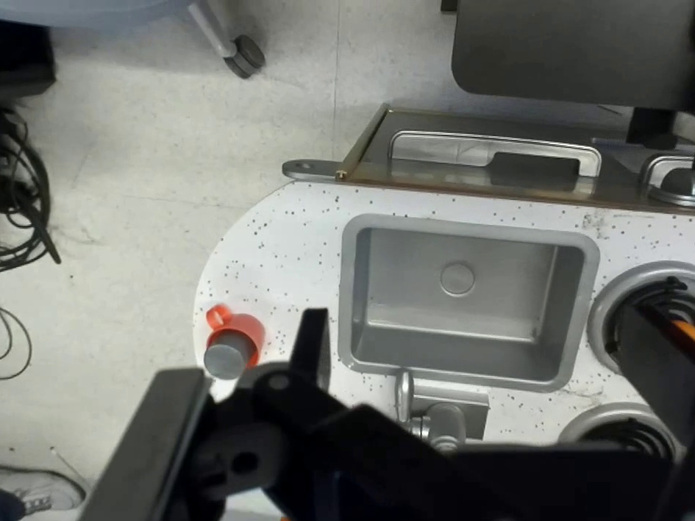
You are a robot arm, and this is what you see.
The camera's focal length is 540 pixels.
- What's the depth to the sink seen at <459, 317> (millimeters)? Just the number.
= 635
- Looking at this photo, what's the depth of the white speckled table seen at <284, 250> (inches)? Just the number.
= 21.7
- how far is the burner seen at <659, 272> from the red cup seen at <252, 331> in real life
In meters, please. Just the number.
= 0.410
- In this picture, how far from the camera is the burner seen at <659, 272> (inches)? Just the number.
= 20.4
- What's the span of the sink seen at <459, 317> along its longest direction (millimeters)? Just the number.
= 255
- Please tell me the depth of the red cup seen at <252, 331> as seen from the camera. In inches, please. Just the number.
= 22.3
